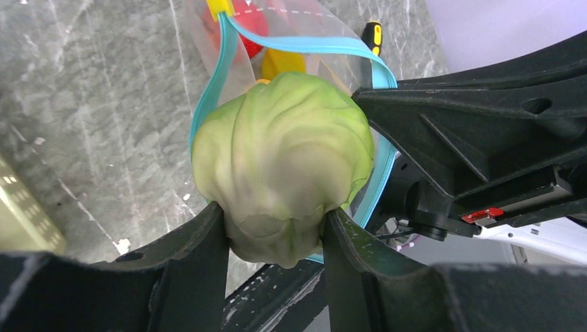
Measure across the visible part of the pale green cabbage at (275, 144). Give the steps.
Physical size ≈ 6.1 cm
Edges: (245, 93), (321, 220)
Size in pixels = √((321 - 245)² + (220 - 93)²) = 148 px
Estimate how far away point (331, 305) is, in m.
0.108
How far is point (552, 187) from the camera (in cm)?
12.7
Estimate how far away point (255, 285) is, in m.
0.388
